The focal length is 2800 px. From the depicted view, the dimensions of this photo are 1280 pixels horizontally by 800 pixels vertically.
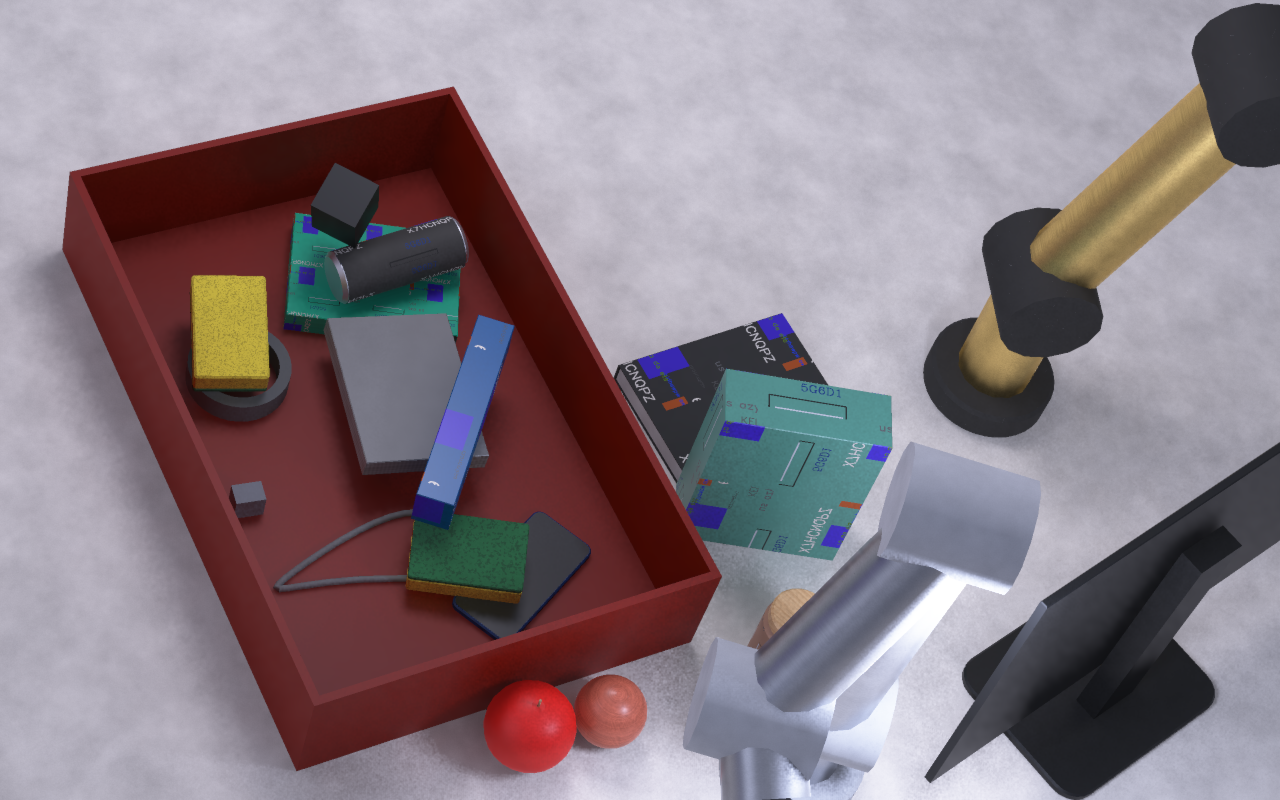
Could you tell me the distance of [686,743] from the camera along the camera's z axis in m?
2.219

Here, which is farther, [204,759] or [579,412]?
[579,412]

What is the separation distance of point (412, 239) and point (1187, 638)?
0.856 m

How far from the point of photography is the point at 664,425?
2.732m

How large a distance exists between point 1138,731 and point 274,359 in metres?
0.899

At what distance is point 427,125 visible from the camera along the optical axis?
2.813 metres

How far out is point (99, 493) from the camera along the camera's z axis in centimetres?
257.3

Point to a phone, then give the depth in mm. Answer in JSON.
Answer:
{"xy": [540, 579], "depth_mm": 2614}

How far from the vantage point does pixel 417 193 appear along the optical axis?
2.855m

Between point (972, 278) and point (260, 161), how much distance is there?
2.511 feet

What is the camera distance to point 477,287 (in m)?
2.804

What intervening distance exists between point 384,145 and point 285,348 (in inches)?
10.11

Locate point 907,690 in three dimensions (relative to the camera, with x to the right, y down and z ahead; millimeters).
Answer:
(253, 275, 2648)

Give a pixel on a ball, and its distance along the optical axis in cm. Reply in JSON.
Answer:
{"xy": [610, 711], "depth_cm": 249.1}

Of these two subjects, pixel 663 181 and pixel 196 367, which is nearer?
pixel 196 367

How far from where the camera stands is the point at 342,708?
2.391 m

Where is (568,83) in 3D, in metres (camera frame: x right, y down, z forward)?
(-0.076, -0.338, 2.992)

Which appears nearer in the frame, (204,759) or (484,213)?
(204,759)

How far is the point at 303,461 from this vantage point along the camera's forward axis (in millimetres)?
2639
